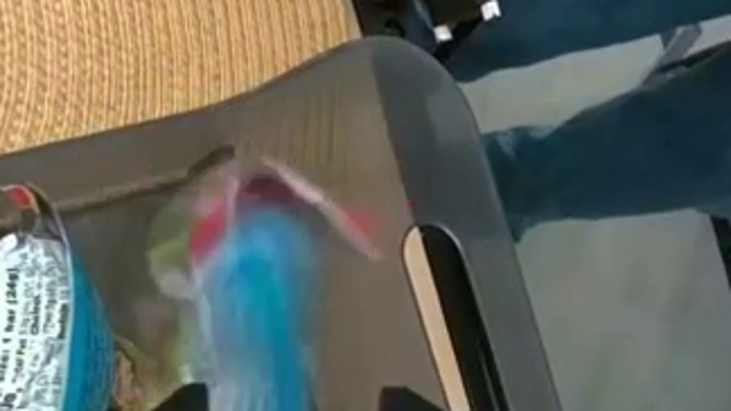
measured depth of the surface at (506, 308) (cm)	17.0
distance the surface at (116, 77) to the surface at (691, 301) (cm)	183.9
deeper of the surface at (371, 364) and the surface at (727, 357)	surface at (727, 357)
